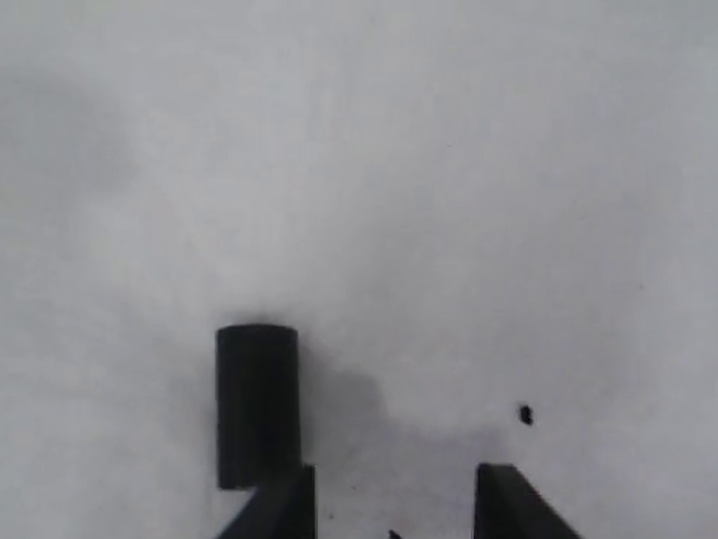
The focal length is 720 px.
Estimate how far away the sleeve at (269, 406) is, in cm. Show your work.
True size: about 1.7 cm
Edge pixels: (217, 407), (300, 406)
Apparent size = sqrt((300 - 217)^2 + (407 - 406)^2) = 83 px
Distance = focal length * true size / apparent size = 720 * 1.7 / 83 = 14.7 cm
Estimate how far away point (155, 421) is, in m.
0.159
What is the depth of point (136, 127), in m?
0.170
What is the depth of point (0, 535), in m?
0.151
